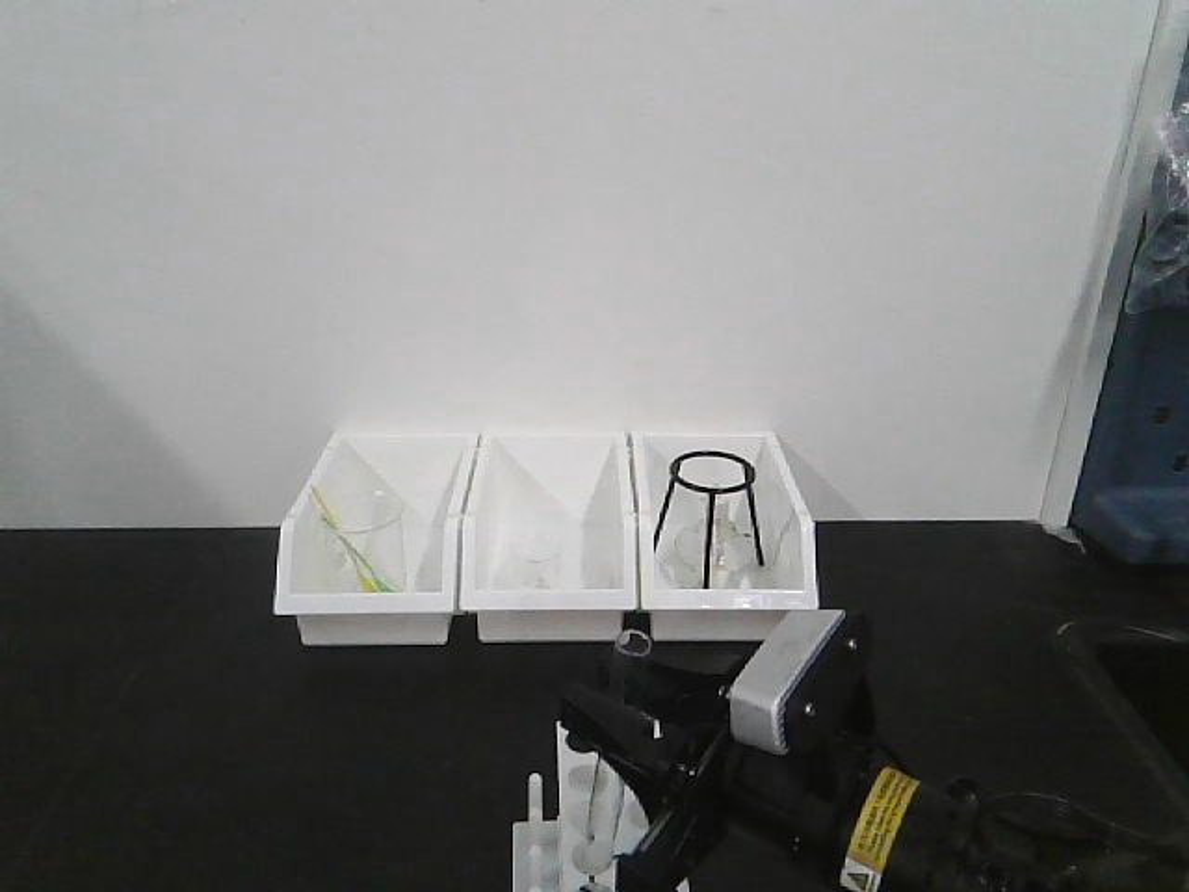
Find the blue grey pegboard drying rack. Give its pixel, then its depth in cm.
(1132, 491), 97.8 cm
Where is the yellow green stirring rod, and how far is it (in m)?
(368, 575), 0.901 m
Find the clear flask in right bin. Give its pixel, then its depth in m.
(682, 558), 0.941 m
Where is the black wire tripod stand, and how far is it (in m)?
(677, 480), 0.981 m
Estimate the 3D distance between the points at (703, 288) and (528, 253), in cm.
17.7
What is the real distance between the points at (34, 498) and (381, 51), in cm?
61.2
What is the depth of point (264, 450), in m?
0.985
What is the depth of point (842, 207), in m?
0.889
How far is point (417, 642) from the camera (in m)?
0.824
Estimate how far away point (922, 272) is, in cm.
92.0
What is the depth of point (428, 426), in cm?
97.1
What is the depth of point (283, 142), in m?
0.860
